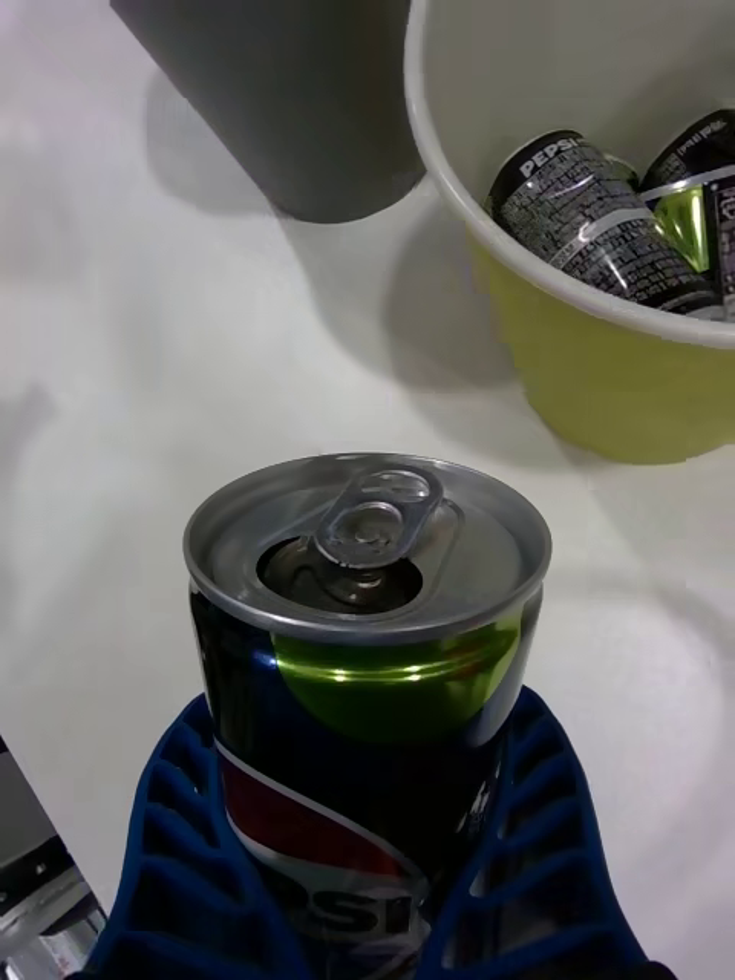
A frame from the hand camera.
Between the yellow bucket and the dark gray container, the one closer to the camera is the yellow bucket.
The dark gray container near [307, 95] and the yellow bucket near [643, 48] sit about 7 inches from each other.
